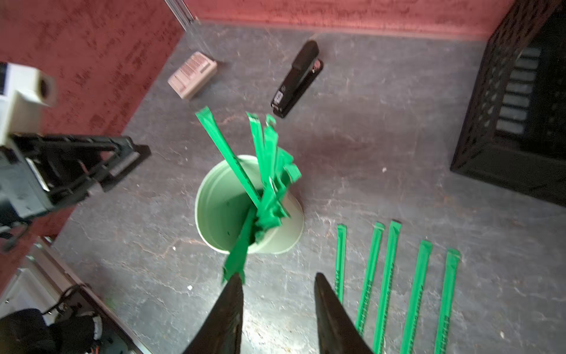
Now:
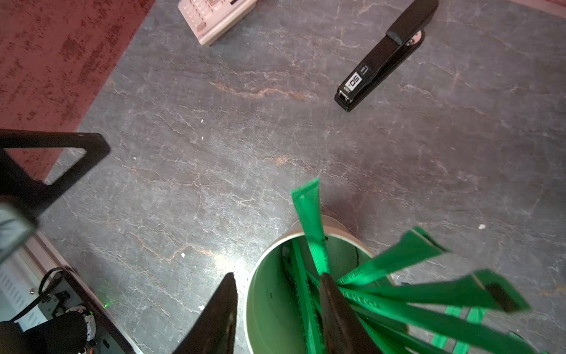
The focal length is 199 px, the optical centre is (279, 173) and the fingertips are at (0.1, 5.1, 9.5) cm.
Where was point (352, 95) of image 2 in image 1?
[281, 106]
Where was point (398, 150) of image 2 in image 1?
[319, 134]
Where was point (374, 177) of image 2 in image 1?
[306, 155]
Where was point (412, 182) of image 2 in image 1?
[332, 152]
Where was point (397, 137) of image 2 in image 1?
[317, 126]
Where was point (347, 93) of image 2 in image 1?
[276, 105]
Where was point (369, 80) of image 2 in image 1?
[289, 95]
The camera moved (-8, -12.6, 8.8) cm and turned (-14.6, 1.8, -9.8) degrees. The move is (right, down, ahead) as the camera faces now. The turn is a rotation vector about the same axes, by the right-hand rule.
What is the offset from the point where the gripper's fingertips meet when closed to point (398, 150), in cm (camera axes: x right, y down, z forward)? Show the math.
Same point in image 1: (319, 134)
Lens distortion: small
Corrected for the turn = (319, 134) rotated by (14.6, -1.8, 9.8) degrees = (327, 86)
Disparity in x = 327 - 398 = -71 px
Pixels from centre = 327 - 279 = 48 px
Depth = (focal length * move right - pixels from centre * move ahead) / disparity = (199 * (-8) - 48 * 8.8) / (-71) = (-1592 - 422.4) / (-71) = -2014.4 / (-71) = 28.4 cm
Right of the camera ≈ 17.1 cm
Down from the camera ≈ -3.1 cm
From the fingertips = (right, down, depth) - fingertips = (17.1, -3.1, 28.4) - (0.1, 5.1, 9.5) = (17.0, -8.2, 18.9) cm
Between the fingers? no
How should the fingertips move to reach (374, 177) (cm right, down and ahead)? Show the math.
Same point in image 1: (306, 155)
Lens distortion: small
Corrected for the turn = (306, 155) rotated by (14.6, -1.8, 9.8) degrees = (308, 107)
Disparity in y = 107 - 177 = -70 px
Pixels from centre = 107 - 173 = -66 px
Depth = (focal length * move down - pixels from centre * move ahead) / disparity = (199 * (-12.6) - (-66) * 8.8) / (-70) = (-2507.4 - (-580.8)) / (-70) = -1926.6 / (-70) = 27.5 cm
Right of the camera = (x - centre x) * depth / focal length = (374 - 279) * 27.5 / 199 = 13.1 cm
Down from the camera = (y - centre y) * depth / focal length = (177 - 173) * 27.5 / 199 = 0.6 cm
From the fingertips = (right, down, depth) - fingertips = (13.1, 0.6, 27.5) - (0.1, 5.1, 9.5) = (13.0, -4.5, 18.0) cm
Between the fingers? no
